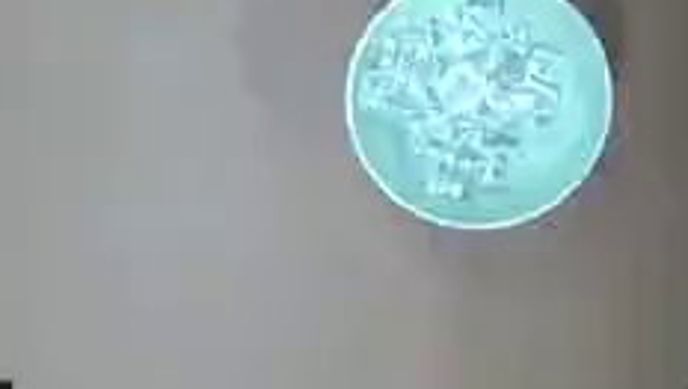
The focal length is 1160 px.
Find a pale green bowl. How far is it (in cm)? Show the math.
Position in the image: (556, 155)
Opposite edges: (345, 99), (612, 99)
Size in pixels = 612 − 345 = 267 px
Actual size ≈ 13.8 cm
Distance from the camera = focal length × actual size / size in pixels = 1160 × 13.8 / 267 = 60.0 cm
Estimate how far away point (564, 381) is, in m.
0.662
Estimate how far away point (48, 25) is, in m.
0.632
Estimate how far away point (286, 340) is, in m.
0.659
